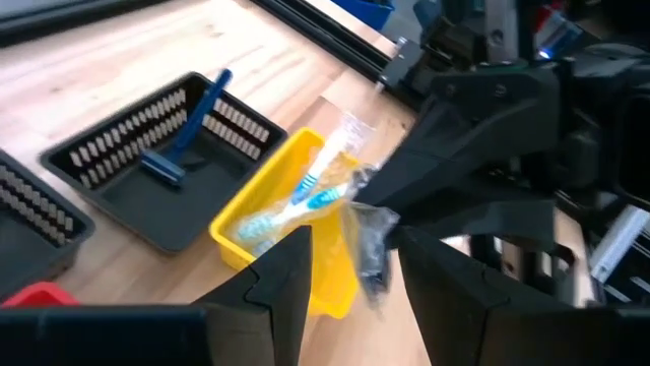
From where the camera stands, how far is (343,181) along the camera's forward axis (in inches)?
12.05

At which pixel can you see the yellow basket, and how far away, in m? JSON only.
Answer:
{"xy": [259, 218], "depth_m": 0.261}

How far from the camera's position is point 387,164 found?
0.138 meters

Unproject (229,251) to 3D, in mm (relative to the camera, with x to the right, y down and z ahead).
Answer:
(-70, 46, 233)

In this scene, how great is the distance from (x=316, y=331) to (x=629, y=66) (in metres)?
0.257

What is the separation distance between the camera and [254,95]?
0.415 metres

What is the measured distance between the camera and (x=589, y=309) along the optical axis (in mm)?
38

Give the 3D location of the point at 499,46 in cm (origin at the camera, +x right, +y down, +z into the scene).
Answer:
(7.1, -5.8, 13.5)

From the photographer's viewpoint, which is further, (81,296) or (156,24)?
(156,24)

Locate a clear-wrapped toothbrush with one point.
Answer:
[361,239]

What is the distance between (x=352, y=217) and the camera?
132 mm

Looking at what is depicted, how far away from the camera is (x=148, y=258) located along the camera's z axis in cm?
25.5

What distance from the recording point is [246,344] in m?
0.048

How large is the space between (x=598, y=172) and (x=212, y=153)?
0.306 meters

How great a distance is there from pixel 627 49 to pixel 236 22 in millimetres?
477

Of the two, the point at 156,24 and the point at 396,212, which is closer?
the point at 396,212

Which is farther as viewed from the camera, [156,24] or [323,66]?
[323,66]

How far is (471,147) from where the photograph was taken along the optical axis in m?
0.124

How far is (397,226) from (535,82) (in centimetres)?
7.2
